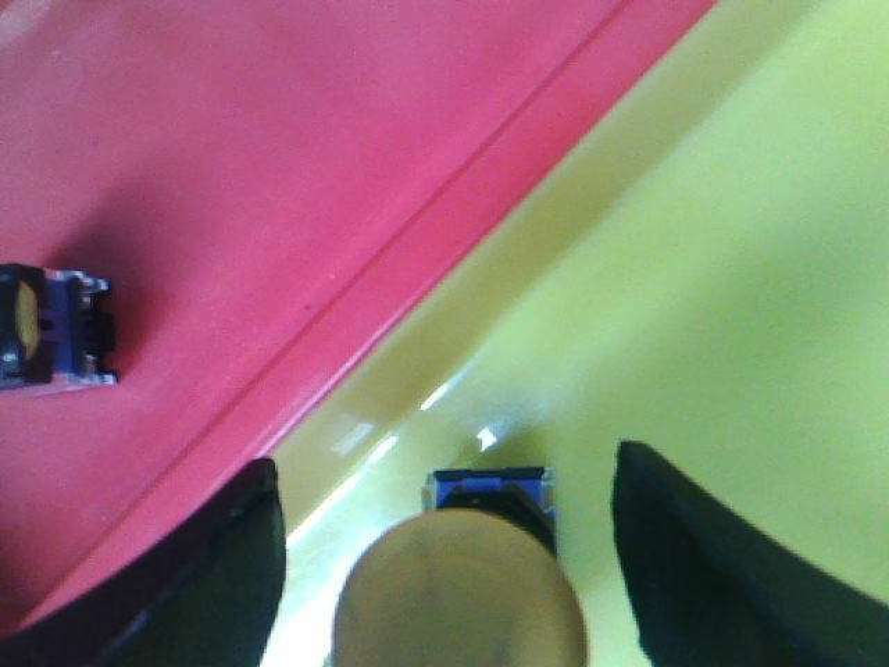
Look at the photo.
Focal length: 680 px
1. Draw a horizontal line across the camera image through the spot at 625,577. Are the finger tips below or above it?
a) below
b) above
b
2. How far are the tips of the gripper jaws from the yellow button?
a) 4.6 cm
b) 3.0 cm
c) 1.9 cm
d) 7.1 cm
c
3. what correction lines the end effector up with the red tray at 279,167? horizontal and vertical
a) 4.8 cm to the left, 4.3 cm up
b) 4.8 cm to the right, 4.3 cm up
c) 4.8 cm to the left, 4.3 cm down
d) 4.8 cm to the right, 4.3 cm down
a
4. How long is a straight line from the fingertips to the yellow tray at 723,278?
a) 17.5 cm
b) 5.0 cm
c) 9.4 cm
c
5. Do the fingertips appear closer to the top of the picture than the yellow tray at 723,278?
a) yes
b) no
b
